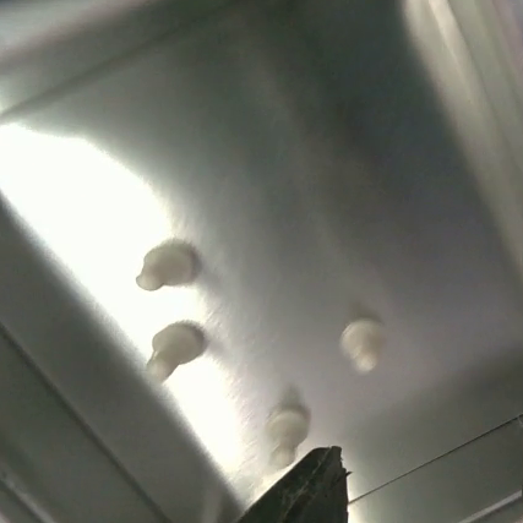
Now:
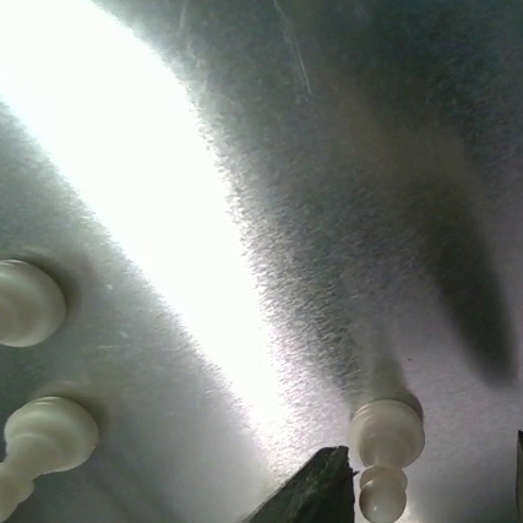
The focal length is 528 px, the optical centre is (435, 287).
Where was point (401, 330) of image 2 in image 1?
[375, 280]
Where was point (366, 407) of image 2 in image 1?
[356, 325]
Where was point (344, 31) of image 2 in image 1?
[349, 128]
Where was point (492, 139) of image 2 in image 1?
[421, 179]
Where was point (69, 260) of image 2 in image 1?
[197, 242]
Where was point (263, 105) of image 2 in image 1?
[308, 163]
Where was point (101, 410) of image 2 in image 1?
[202, 331]
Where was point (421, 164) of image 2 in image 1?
[386, 192]
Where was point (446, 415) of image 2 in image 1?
[400, 331]
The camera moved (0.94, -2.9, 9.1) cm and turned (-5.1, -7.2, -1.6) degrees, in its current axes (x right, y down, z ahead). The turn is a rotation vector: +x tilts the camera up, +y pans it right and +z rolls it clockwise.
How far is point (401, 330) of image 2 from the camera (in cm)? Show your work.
In image 1: (375, 280)
Lens distortion: small
With the camera's turn undone = (375, 280) rotated by (5.1, 7.2, 1.6) degrees = (442, 232)
Parallax in y = 232 - 330 = -98 px
Pixels from centre = 232 - 287 = -55 px
Depth = (focal length · move down - pixels from centre · move ahead) / parallax = (528 · (-2.9) - (-55) · 9.1) / (-98) = (-1531.2 - (-500.5)) / (-98) = -1030.7 / (-98) = 10.5 cm
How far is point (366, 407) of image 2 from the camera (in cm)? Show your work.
In image 1: (356, 325)
Lens distortion: small
With the camera's turn undone = (356, 325) rotated by (5.1, 7.2, 1.6) degrees = (423, 276)
Parallax in y = 276 - 407 = -131 px
Pixels from centre = 276 - 287 = -11 px
Depth = (focal length · move down - pixels from centre · move ahead) / parallax = (528 · (-2.9) - (-11) · 9.1) / (-131) = (-1531.2 - (-100.1)) / (-131) = -1431.1 / (-131) = 10.9 cm
